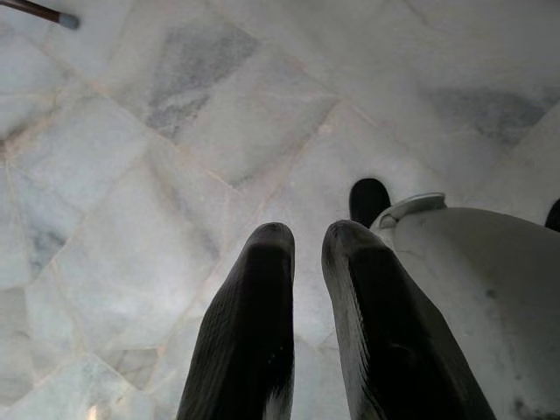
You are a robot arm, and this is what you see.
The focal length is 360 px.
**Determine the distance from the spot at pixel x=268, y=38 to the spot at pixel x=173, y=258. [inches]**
About 18.2 inches apart.

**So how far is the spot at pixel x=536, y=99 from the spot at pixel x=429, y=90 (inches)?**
Around 6.8 inches, point to point.

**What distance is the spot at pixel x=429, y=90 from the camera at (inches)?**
That's 24.4 inches.

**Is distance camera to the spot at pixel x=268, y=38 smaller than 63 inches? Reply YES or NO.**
YES.

